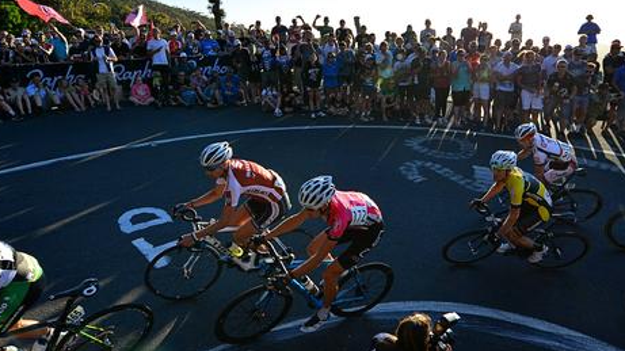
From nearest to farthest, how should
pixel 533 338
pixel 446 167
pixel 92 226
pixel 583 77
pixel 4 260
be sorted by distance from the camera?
1. pixel 4 260
2. pixel 533 338
3. pixel 92 226
4. pixel 446 167
5. pixel 583 77

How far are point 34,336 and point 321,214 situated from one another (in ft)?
10.1

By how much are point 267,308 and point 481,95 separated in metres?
11.1

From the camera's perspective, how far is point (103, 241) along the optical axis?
25.8 feet

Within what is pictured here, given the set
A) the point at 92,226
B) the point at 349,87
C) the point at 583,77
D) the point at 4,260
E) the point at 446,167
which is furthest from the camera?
the point at 349,87

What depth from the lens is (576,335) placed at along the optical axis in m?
5.65

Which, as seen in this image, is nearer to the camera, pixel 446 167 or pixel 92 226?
pixel 92 226

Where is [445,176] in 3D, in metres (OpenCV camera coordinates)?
(2.84, 0.03, 10.71)

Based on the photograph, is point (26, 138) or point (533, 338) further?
point (26, 138)

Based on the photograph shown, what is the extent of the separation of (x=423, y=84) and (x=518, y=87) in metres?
2.70

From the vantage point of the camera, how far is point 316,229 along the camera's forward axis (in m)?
8.29

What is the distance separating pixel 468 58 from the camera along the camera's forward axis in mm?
14940

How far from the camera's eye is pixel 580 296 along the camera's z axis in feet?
21.1

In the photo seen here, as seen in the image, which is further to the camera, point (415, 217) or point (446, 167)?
point (446, 167)

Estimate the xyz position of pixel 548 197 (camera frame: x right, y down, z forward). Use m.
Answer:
(3.25, 0.30, 6.86)

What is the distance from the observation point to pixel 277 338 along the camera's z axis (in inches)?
226

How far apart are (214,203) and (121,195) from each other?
1.78m

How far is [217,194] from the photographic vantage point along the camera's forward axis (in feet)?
21.2

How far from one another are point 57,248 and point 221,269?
2.81 meters

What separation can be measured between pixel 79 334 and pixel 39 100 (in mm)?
12485

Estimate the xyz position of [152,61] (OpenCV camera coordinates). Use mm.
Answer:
(-5350, -3814, 17368)

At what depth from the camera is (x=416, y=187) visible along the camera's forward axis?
10.1 meters

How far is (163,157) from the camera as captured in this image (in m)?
11.8
